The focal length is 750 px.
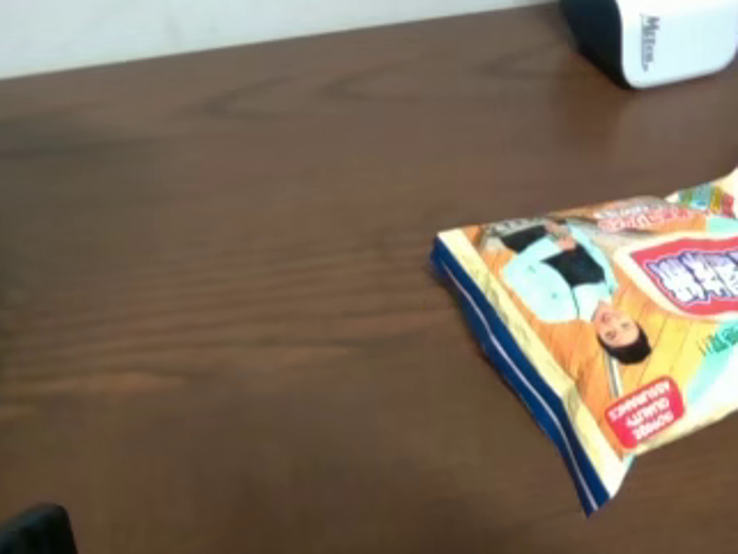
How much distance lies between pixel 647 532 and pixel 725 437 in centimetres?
5.3

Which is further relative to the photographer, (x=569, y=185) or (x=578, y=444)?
(x=569, y=185)

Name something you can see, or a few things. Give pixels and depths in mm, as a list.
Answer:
- bag [732,283]: 291 mm

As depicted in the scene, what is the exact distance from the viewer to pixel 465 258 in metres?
0.332

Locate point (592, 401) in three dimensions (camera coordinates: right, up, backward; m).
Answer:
(0.085, -0.047, -0.276)

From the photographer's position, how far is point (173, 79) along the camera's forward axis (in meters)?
0.553

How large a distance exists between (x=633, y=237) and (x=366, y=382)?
0.131 m

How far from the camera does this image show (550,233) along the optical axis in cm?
32.7

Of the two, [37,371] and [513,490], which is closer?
[513,490]

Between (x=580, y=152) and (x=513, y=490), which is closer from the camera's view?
(x=513, y=490)

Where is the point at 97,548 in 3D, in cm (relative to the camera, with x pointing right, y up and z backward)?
(-9.5, -9.6, -26.8)

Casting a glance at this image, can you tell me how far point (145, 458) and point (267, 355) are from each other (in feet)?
0.216

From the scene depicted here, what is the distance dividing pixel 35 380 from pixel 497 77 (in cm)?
34.1

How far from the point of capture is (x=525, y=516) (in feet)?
0.842

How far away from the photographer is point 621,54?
453 millimetres

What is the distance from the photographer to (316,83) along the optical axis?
525mm

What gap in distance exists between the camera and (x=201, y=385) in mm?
322

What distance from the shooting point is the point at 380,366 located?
0.319 meters
